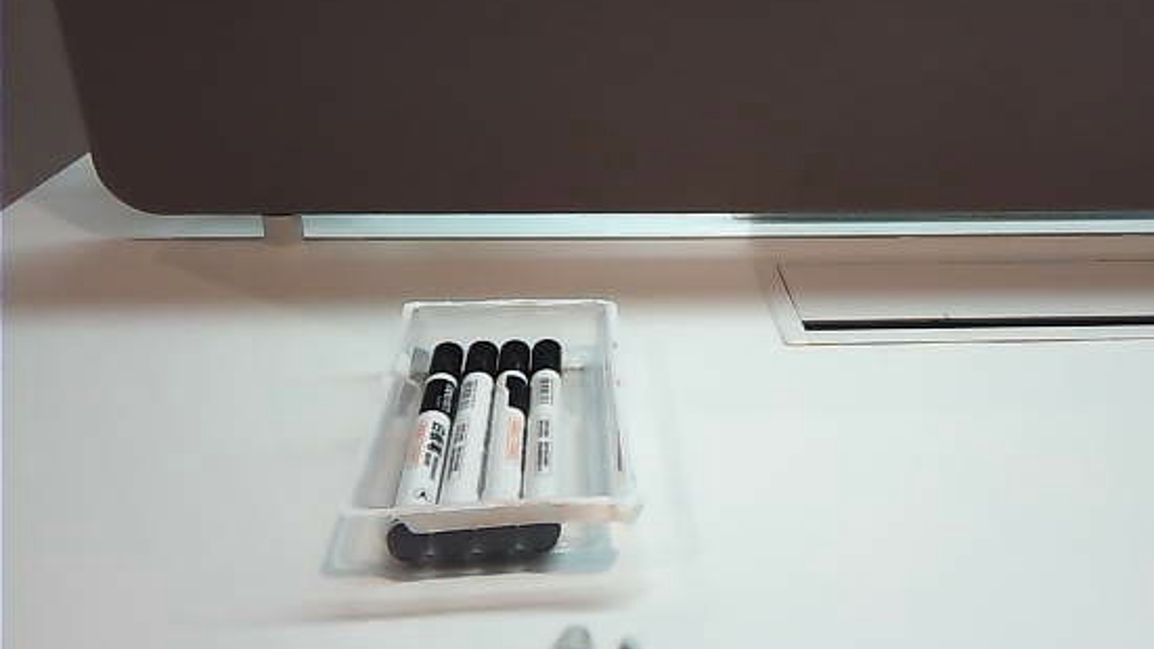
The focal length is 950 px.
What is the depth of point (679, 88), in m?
0.58
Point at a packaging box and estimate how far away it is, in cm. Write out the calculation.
Position in the image: (606, 407)
Endpoints: (373, 438), (623, 438)
Span in pixels = 623 − 373 = 250 px
Physical span ≈ 11.3 cm
Depth = focal length × physical span ÷ span in pixels = 950 × 11.3 ÷ 250 = 42.9 cm
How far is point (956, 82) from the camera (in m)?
0.59
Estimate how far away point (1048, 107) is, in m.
0.60
